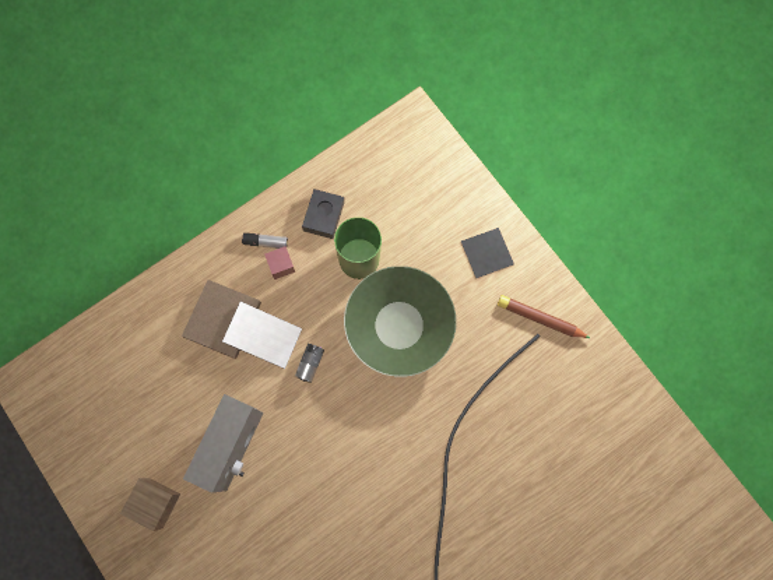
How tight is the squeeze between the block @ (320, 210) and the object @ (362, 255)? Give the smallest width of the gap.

About 1.9 cm

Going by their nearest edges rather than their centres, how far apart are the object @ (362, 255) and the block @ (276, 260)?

About 6.5 cm

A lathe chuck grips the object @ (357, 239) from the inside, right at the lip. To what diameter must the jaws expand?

About 6.1 cm

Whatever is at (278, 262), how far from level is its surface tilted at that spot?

About 1 deg

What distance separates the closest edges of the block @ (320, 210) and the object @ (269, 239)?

About 2.5 cm

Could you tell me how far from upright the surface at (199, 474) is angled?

About 90 deg

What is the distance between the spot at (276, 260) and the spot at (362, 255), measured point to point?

About 12.7 cm

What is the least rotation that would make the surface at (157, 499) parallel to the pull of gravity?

About 89 deg

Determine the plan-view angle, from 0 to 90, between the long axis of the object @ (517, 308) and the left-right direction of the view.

About 23 deg

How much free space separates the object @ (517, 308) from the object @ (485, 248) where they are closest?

About 3.7 cm

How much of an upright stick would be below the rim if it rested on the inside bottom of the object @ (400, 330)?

About 4.0 cm

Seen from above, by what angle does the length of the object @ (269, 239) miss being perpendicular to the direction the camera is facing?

About 6 deg

